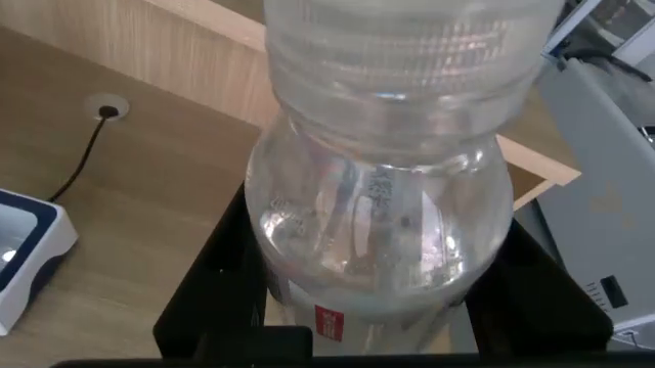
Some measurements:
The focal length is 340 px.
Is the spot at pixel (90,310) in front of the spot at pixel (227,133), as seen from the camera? Yes
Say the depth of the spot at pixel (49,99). 463 mm
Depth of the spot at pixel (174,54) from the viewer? 507 mm
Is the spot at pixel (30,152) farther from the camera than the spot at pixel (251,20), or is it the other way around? The spot at pixel (30,152)
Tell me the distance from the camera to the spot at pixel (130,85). 536 mm
